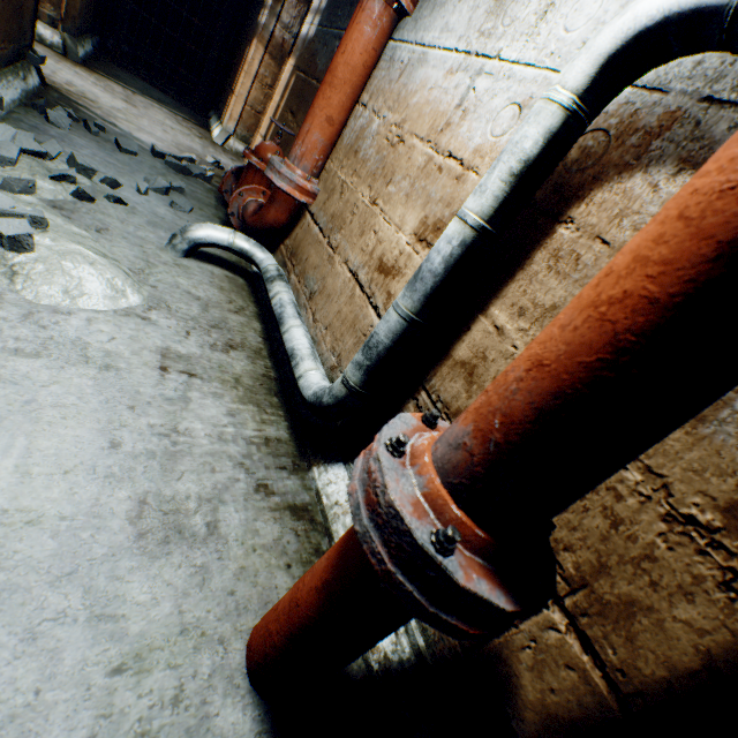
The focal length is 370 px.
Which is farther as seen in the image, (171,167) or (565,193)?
(171,167)

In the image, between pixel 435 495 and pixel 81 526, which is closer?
pixel 435 495

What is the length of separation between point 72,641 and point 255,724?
453 mm

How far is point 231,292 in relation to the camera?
2.30 m

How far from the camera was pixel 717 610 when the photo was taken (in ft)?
2.10

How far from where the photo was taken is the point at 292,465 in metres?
1.53

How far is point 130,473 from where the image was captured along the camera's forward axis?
3.72 ft

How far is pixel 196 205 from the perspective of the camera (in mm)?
3033

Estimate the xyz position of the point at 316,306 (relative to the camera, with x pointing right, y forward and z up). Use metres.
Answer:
(-0.29, 2.01, 0.34)

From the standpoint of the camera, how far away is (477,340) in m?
1.15

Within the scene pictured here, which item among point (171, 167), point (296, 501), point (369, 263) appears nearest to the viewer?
point (296, 501)

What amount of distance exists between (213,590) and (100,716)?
312 millimetres

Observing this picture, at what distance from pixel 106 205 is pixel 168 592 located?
2283 mm

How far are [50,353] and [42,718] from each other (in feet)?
3.43

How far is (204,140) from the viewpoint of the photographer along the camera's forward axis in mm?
4891

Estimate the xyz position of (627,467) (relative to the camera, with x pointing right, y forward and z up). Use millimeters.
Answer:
(549, 783, -209)

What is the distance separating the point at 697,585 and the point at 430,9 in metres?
2.38

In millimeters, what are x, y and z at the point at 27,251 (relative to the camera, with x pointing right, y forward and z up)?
(-1373, 1481, 470)

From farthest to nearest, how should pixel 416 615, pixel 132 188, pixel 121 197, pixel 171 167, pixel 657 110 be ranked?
pixel 171 167 → pixel 132 188 → pixel 121 197 → pixel 657 110 → pixel 416 615

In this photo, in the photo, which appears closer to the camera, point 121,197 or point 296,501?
point 296,501

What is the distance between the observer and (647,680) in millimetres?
690

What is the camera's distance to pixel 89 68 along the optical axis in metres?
4.32

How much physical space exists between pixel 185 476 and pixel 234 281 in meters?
1.54
